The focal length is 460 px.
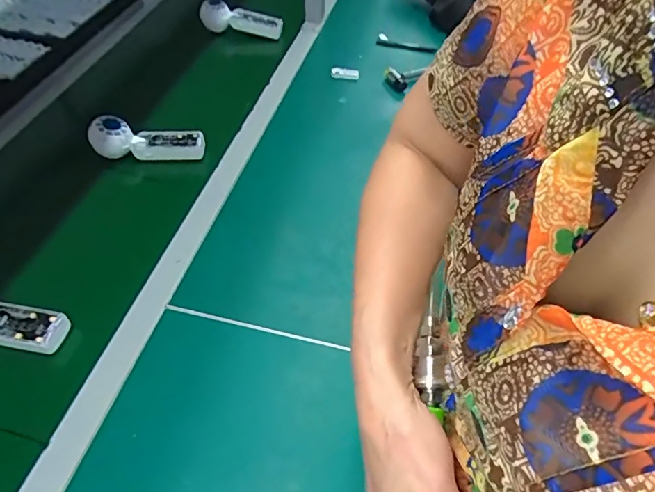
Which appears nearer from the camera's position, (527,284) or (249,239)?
(527,284)

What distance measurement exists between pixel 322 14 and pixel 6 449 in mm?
1041

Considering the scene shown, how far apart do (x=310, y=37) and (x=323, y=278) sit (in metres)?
0.664

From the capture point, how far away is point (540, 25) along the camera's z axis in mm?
208

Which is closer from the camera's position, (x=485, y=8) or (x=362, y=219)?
(x=485, y=8)

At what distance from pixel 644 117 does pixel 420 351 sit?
202 millimetres

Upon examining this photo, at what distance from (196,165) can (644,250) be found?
2.393ft

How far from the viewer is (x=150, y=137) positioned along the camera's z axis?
789 millimetres

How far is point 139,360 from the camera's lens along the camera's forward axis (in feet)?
1.812

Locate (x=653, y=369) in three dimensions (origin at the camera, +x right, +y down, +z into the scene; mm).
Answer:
(100, 38, 136)

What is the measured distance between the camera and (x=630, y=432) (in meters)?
0.139

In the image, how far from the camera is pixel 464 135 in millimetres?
308

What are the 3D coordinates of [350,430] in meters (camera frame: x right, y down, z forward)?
(0.026, 0.208, 0.512)

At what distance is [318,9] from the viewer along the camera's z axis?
1.107 meters

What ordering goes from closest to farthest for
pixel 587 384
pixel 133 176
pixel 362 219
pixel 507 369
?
pixel 587 384
pixel 507 369
pixel 362 219
pixel 133 176

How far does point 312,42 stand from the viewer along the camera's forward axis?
41.84 inches

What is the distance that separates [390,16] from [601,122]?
115.3cm

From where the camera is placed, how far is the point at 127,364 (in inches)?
22.34

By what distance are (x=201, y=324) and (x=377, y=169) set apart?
1.113ft

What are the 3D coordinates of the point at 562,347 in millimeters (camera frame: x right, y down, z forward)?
(91, 40, 175)

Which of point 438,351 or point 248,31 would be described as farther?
point 248,31

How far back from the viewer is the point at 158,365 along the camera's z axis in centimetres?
54.9

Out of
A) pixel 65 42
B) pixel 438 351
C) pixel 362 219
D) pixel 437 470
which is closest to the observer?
pixel 437 470
